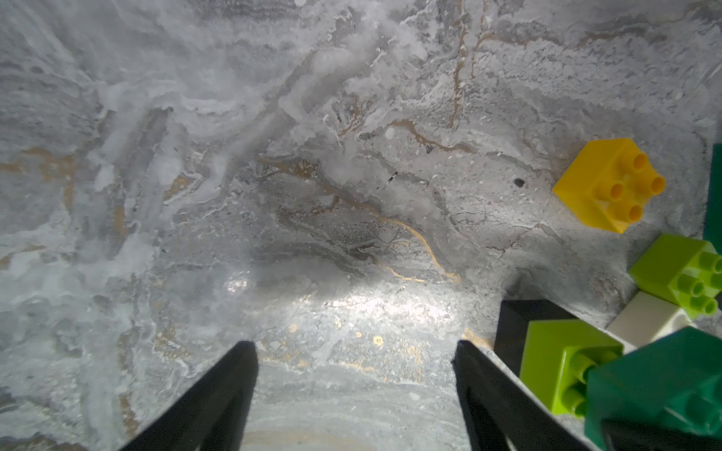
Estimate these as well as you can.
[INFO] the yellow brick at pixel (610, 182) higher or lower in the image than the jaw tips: Higher.
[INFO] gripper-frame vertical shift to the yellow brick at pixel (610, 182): 4.8 centimeters up.
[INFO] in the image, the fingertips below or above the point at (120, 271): Below.
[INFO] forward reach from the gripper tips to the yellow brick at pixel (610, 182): 4.9 centimeters.
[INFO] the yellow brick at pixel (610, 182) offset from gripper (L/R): 11.9 centimeters to the right.
